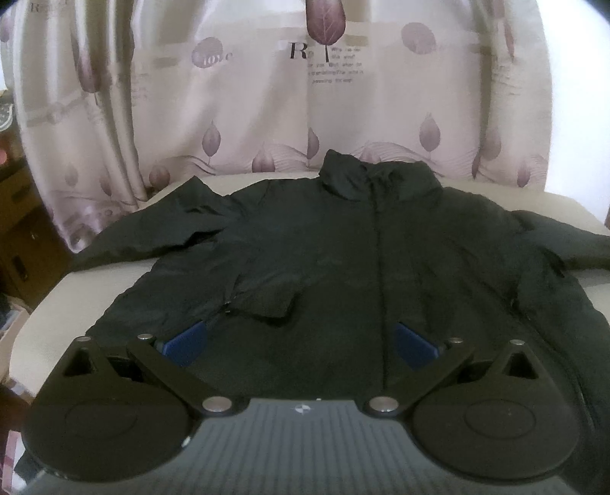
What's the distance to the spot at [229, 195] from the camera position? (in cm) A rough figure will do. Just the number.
45
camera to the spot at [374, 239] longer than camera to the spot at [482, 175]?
nope
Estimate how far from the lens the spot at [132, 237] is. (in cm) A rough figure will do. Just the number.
37
